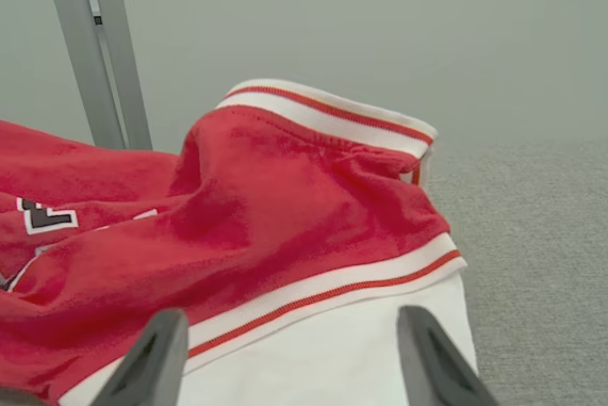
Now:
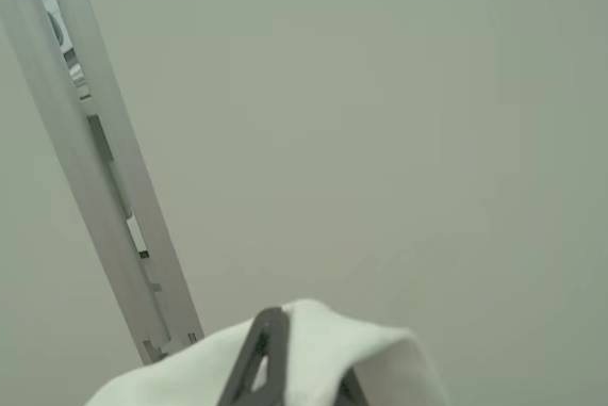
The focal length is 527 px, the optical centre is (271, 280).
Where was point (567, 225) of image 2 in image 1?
out of view
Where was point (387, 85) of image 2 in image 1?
out of view
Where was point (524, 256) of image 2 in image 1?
out of view
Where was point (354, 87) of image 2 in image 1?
out of view
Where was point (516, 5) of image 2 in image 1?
out of view
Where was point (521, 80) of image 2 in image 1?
out of view
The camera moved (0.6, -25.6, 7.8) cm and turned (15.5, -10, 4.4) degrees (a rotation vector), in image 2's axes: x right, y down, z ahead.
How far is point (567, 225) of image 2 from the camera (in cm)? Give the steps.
In image 1: out of view, so can't triangulate
Depth: about 40.7 cm
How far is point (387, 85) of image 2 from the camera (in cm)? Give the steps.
In image 1: out of view, so can't triangulate
Depth: about 38.6 cm
